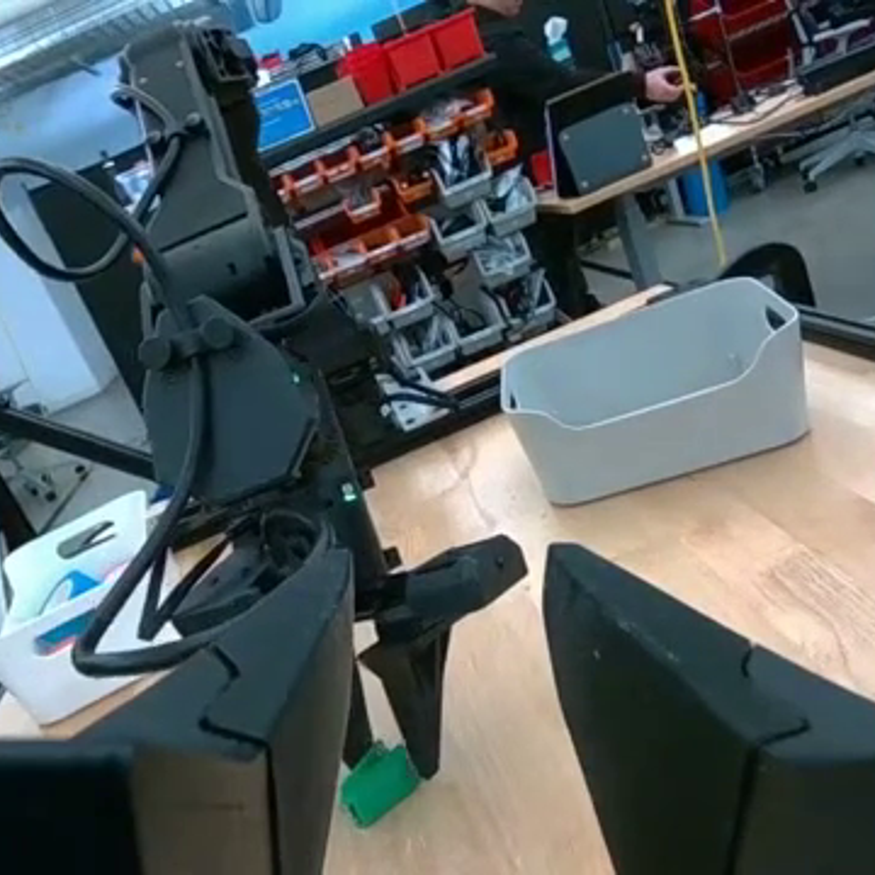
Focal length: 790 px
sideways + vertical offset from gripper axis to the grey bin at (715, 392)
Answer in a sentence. It's 8.0 inches to the right and 3.4 inches down in the gripper's frame.
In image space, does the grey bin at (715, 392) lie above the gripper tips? Yes.
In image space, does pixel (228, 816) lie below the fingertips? Yes.
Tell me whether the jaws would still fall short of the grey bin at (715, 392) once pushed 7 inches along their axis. yes
